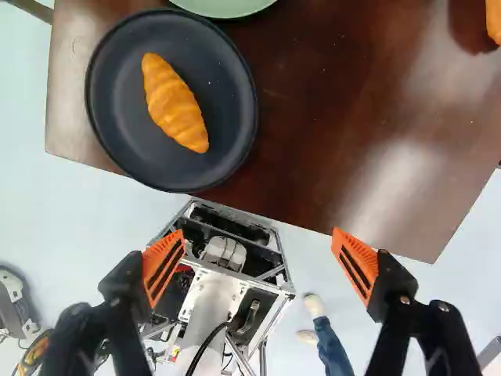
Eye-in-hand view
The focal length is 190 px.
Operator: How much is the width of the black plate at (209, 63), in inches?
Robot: Approximately 10.0in.
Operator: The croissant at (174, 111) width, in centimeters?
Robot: 6.7cm or so.
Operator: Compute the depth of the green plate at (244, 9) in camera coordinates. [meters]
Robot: It's 0.247m away.
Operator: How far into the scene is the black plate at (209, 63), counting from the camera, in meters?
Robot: 0.269m or so.
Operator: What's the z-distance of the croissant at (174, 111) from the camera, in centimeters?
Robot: Looks like 25.2cm.
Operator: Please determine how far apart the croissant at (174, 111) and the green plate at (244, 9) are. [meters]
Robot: That's roughly 0.166m.
